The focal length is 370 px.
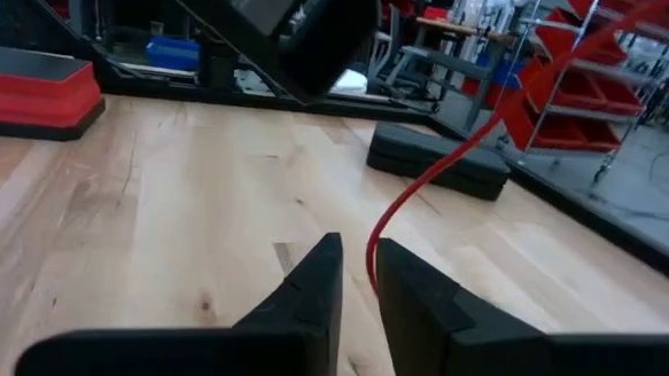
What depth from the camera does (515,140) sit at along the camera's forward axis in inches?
115.80

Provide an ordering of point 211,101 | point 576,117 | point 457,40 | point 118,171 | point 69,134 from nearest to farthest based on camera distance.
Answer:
point 118,171 < point 69,134 < point 211,101 < point 576,117 < point 457,40

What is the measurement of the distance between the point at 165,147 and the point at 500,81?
3.284 meters

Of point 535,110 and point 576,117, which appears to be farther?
point 576,117

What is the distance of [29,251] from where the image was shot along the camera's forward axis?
0.207 metres

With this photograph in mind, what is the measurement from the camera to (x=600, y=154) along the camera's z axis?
10.489ft

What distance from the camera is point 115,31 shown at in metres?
2.855

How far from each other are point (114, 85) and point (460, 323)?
20.83 inches

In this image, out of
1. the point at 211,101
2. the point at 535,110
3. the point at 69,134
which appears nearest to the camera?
the point at 69,134

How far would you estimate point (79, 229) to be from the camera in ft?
0.760

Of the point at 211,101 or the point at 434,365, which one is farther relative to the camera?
the point at 211,101

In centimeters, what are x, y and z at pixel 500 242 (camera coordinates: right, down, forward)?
(15.2, 5.0, 34.4)

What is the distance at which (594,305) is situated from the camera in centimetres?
28.7

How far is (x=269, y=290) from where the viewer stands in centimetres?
22.4

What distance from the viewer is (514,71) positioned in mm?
2993

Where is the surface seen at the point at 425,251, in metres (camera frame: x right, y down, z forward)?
(0.073, 0.051, 0.301)

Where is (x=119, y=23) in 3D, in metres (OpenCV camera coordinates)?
(-1.690, -1.295, 2.854)

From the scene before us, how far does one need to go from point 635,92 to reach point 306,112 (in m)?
3.585

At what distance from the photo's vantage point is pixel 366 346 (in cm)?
20.2

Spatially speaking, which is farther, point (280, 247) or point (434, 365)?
point (280, 247)

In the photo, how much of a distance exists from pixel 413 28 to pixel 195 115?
3823mm

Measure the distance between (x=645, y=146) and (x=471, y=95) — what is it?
2240 millimetres

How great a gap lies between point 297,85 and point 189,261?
17.8 centimetres
